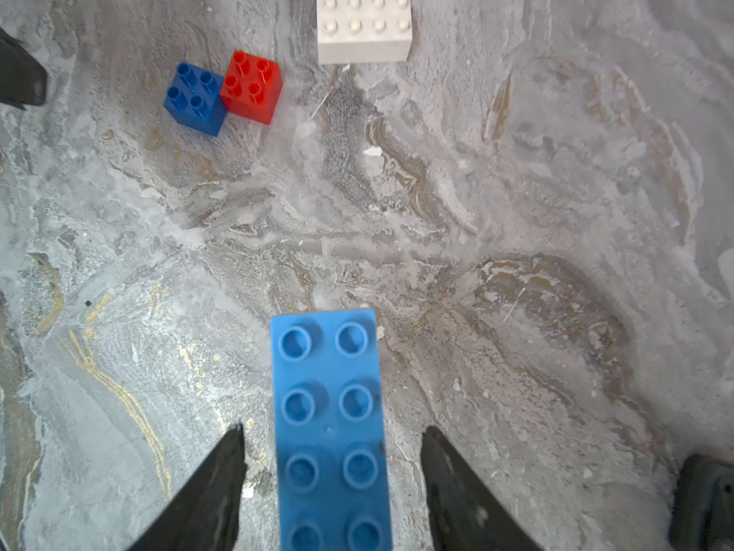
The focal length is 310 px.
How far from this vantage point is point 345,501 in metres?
0.083

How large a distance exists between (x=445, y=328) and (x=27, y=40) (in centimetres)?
36.2

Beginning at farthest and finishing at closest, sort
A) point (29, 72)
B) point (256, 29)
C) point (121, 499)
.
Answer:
point (256, 29) → point (121, 499) → point (29, 72)

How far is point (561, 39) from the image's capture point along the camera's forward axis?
24.1cm

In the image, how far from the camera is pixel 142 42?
0.688ft

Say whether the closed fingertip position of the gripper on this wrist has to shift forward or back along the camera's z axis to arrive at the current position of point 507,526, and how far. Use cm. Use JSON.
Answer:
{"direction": "back", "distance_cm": 3.1}

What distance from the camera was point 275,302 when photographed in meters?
0.203

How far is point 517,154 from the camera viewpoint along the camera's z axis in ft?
0.753

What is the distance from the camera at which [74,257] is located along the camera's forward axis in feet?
0.628

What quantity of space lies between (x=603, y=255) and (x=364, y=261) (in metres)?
0.164

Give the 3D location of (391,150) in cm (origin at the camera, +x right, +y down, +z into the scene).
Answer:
(1.6, -8.3, 22.1)

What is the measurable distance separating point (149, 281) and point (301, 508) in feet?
0.598

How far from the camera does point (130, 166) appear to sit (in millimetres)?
201

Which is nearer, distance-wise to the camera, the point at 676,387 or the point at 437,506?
the point at 437,506

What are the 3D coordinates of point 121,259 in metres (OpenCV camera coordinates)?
(-0.169, -0.010, 0.195)

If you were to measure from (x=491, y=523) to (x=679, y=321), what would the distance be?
246 mm

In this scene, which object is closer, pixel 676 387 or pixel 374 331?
pixel 374 331

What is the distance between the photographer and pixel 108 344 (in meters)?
0.189

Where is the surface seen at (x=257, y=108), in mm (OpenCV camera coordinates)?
(-73, -104, 197)

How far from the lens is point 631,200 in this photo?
23.4cm

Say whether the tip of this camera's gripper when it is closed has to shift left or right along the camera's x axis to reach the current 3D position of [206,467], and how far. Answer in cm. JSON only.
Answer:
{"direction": "left", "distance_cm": 3.1}

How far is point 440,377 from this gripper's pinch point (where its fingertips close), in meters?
0.129

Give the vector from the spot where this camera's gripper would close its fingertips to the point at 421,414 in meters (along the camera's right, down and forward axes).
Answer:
(0.044, 0.035, 0.112)

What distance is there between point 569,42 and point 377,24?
0.145 meters

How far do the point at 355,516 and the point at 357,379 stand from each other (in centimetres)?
3.2

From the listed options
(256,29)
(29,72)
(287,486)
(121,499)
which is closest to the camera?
(287,486)

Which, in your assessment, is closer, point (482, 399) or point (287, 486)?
point (287, 486)
